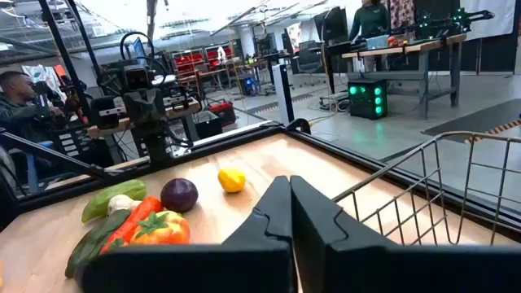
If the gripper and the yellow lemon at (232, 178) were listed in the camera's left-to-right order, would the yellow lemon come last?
no
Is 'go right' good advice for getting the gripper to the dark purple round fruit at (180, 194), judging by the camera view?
no
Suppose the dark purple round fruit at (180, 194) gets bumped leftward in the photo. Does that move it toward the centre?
no
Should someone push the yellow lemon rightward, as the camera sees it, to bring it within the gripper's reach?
yes
